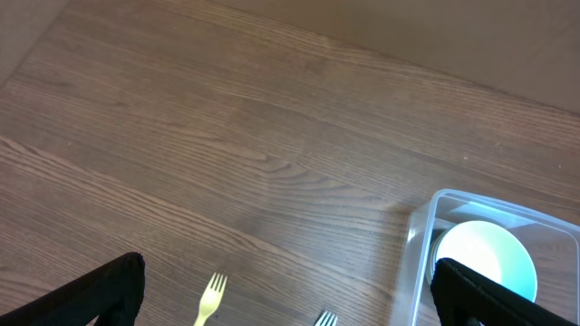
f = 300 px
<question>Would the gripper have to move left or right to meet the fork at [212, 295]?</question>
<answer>Pretty sure it's left.</answer>
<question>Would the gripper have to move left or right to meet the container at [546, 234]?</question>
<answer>Pretty sure it's right.</answer>
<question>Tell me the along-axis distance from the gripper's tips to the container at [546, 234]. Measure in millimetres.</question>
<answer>216mm from the fingertips.</answer>
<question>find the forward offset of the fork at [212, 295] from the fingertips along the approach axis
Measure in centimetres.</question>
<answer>20.7cm more.</answer>
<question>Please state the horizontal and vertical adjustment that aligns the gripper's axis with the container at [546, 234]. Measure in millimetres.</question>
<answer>Move 317mm to the right and 166mm down.</answer>
